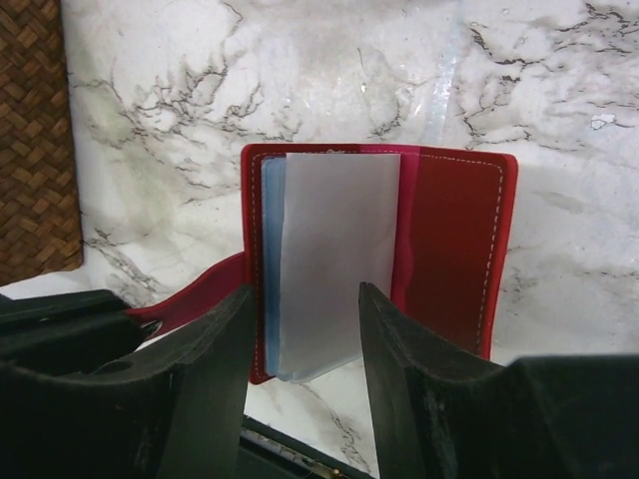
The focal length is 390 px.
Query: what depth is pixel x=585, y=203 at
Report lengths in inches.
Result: 6.2 inches
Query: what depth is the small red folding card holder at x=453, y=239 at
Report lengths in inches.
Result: 5.7 inches
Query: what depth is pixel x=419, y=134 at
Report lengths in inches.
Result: 7.1 inches
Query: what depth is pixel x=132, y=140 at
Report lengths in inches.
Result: 10.3 inches
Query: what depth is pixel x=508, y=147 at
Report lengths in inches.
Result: 6.5 inches
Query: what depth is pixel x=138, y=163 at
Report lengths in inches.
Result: 10.4 inches
